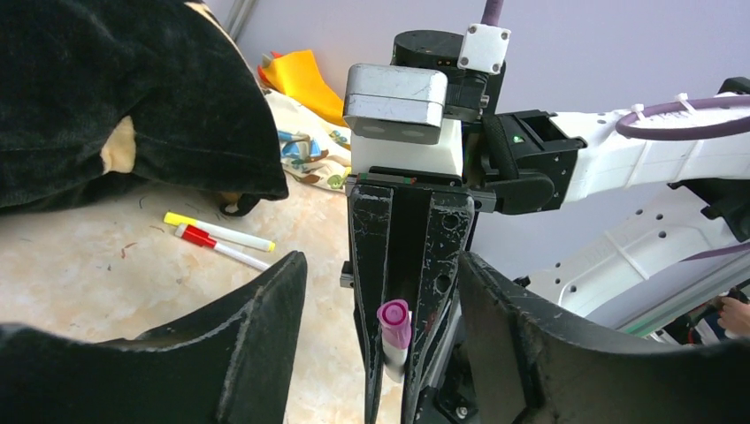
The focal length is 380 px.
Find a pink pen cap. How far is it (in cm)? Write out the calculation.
Pixel: (394, 309)
Opposite edges: (381, 327), (409, 323)
Apparent size = sqrt((409 - 381)^2 + (327 - 323)^2) = 28 px
Physical size: about 1.1 cm
Distance from the camera = focal length * physical size / apparent size = 380 * 1.1 / 28 = 14.9 cm
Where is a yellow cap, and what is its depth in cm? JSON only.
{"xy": [172, 220], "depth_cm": 39.4}
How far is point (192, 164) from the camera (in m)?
0.349
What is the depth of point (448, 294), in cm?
19.9
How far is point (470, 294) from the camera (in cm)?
11.9
